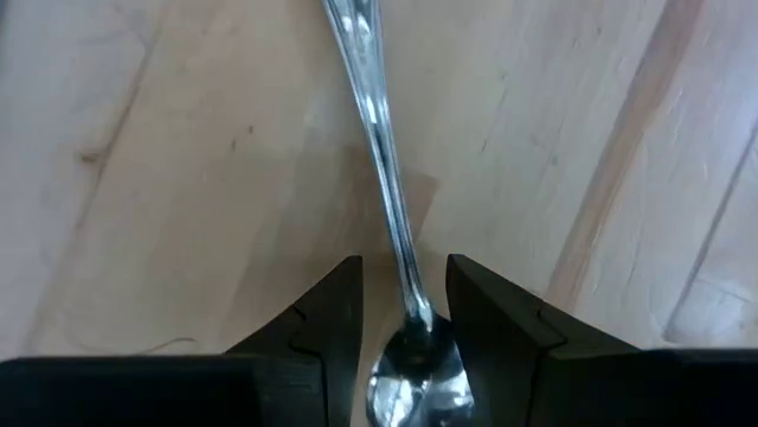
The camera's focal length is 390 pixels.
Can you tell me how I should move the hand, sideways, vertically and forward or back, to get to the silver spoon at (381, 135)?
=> 0.4 inches to the left, 1.5 inches up, 0.6 inches forward.
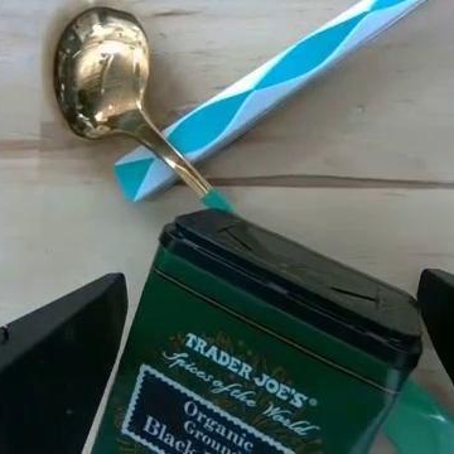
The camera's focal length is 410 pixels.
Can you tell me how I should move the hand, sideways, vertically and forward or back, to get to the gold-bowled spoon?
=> 2.2 inches to the left, 2.2 inches up, 1.6 inches forward.
